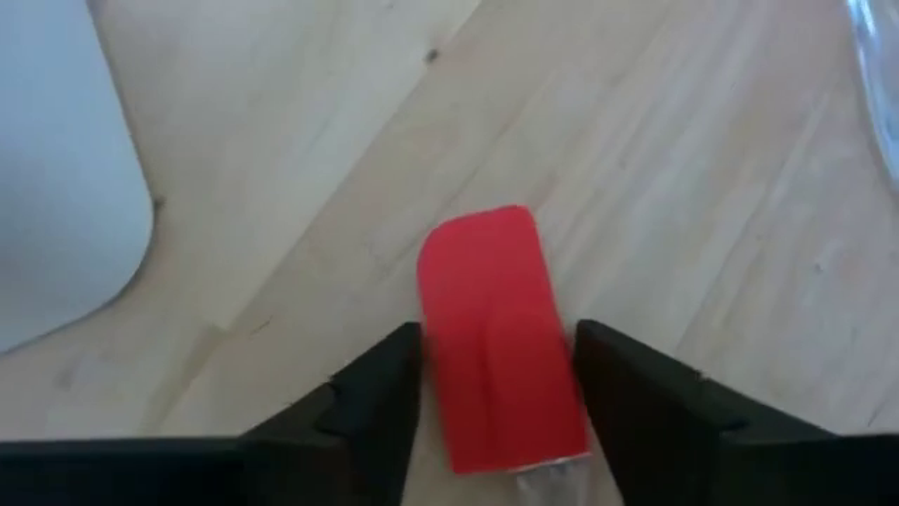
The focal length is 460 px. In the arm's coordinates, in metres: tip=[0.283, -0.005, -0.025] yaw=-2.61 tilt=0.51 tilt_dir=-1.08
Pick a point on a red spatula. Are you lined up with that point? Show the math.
Red spatula: pixel (507, 387)
Where the gripper would land: (495, 336)
Gap right in the image: about 0.001 m
Gap up in the image: about -0.010 m
Image right, in the arm's axes = (cos(yaw), sin(yaw)) = (cos(-2.61), sin(-2.61)) = (-0.862, -0.507)
Image up, in the arm's axes = (-sin(yaw), cos(yaw)) = (0.507, -0.862)
Move = gap right * image right + gap up * image up = 0.001 * (-0.862, -0.507) + (-0.010) * (0.507, -0.862) = (-0.006, 0.008) m
New position = tip + move = (0.283, -0.005) + (-0.006, 0.008) = (0.277, 0.003) m
Distance to move = sqrt((-0.006)^2 + 0.008^2) = 0.010 m
Lined up (within 0.02 m)? 0.010 < 0.02, so yes
